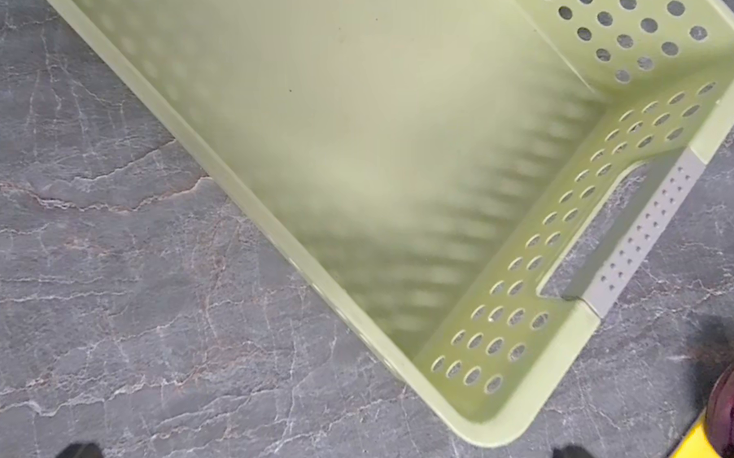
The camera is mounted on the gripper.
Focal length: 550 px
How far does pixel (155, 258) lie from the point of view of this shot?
It's about 25 cm away.

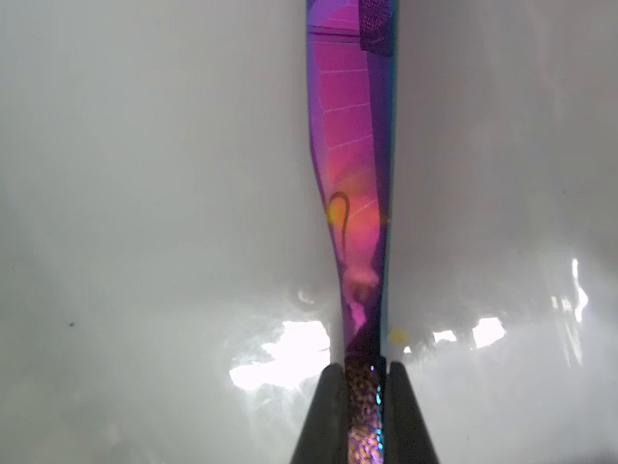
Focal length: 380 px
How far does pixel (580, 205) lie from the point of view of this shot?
It's about 8 cm away.

